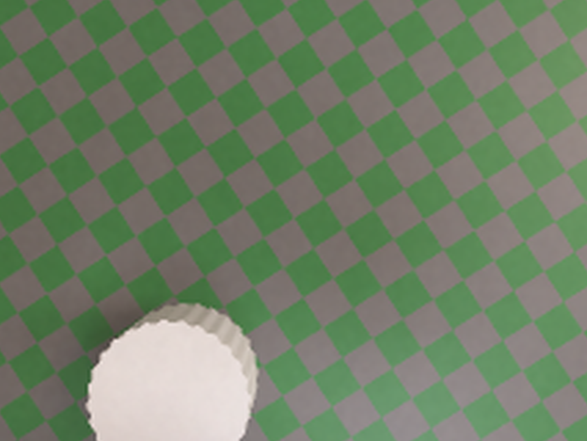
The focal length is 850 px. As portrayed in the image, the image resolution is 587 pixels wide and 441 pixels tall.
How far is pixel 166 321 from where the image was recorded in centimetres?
20.9

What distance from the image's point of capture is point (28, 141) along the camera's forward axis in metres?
0.237

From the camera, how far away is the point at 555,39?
23.3 centimetres

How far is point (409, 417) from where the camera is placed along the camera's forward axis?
23.9 centimetres

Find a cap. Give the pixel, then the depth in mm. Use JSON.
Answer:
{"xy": [174, 392], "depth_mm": 209}

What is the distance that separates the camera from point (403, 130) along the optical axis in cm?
23.5

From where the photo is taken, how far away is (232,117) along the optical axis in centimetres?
23.6
